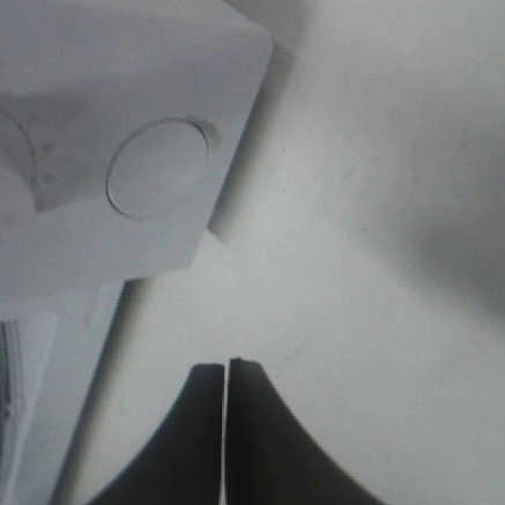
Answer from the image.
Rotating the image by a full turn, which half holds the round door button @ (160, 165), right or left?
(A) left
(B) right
A
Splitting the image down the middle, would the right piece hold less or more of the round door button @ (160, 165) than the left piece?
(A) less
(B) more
A
